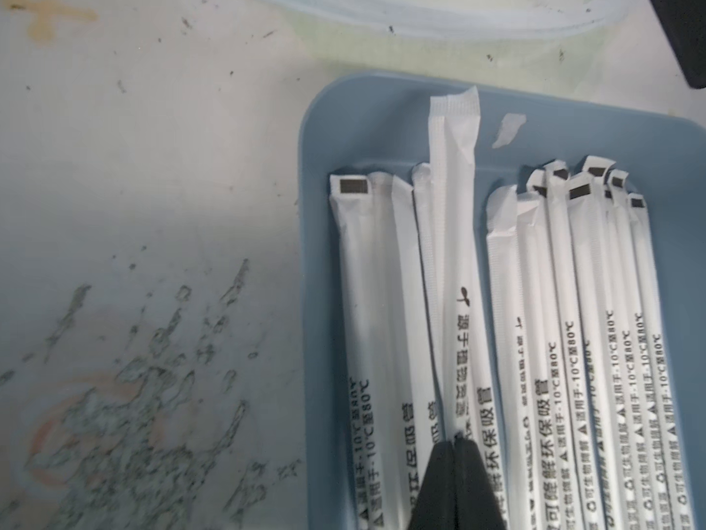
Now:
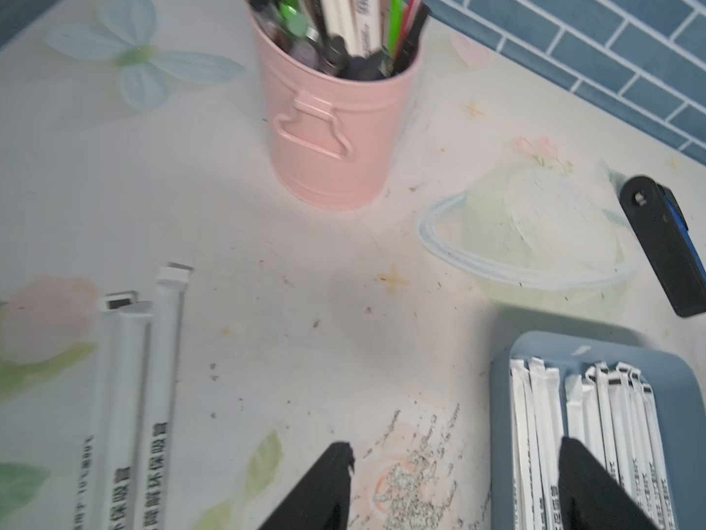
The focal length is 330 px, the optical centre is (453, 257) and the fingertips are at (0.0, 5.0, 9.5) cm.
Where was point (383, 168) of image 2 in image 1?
out of view
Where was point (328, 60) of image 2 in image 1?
out of view
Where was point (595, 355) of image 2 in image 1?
[543, 146]
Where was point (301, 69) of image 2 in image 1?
out of view
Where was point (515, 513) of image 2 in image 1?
[362, 431]
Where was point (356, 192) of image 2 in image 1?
out of view
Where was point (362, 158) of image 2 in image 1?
out of view
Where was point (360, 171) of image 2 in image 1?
out of view
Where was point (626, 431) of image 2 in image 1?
[597, 270]
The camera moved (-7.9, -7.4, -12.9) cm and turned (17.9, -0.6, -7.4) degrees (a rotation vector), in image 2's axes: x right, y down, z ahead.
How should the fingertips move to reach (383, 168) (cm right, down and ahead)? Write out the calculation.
Same point in image 1: out of view, so can't triangulate
Depth by eye ≈ 25.4 cm
Right of the camera ≈ -5.4 cm
Down from the camera ≈ -6.4 cm
Offset = (right, down, depth) - fingertips = (-5.4, -6.4, 25.4) - (0.0, 5.0, 9.5) = (-5.4, -11.4, 15.9) cm
Between the fingers? no
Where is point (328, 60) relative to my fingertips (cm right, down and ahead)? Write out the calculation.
Same point in image 1: out of view, so can't triangulate
Depth by eye ≈ 15.7 cm
Right of the camera ≈ -5.9 cm
Down from the camera ≈ -8.8 cm
Offset = (right, down, depth) - fingertips = (-5.9, -8.8, 15.7) - (0.0, 5.0, 9.5) = (-5.9, -13.8, 6.2) cm
Between the fingers? no
